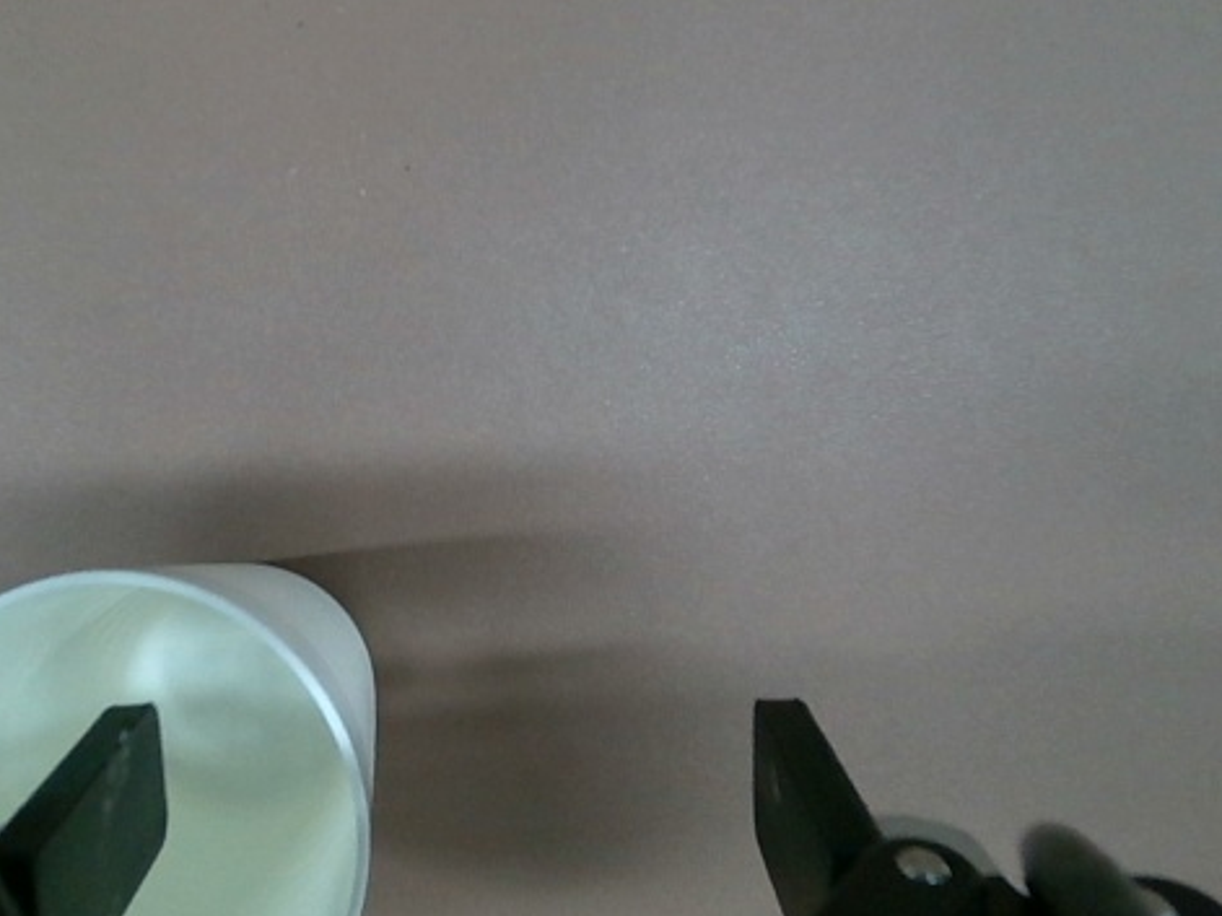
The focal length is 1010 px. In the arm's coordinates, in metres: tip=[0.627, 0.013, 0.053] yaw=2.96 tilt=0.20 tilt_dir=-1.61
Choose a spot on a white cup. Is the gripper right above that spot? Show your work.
White cup: at (252, 668)
Going straight down, the gripper lands at: (479, 643)
Offset right in the image ≈ -0.050 m
Offset up in the image ≈ -0.004 m
Image right, in the arm's axes = (cos(yaw), sin(yaw)) = (cos(2.96), sin(2.96)) = (-0.984, 0.181)
Image up, in the arm's axes = (-sin(yaw), cos(yaw)) = (-0.181, -0.984)
Move = offset right × image right + offset up × image up = -0.050 × (-0.984, 0.181) + (-0.004) × (-0.181, -0.984) = (0.050, -0.005) m
Goal = tip + move = (0.627, 0.013) + (0.050, -0.005) = (0.677, 0.008) m
Length of the move = √(0.050² + (-0.005)²) = 0.050 m
Lined up (within 0.02 m)? 0.050 ≥ 0.02, so no
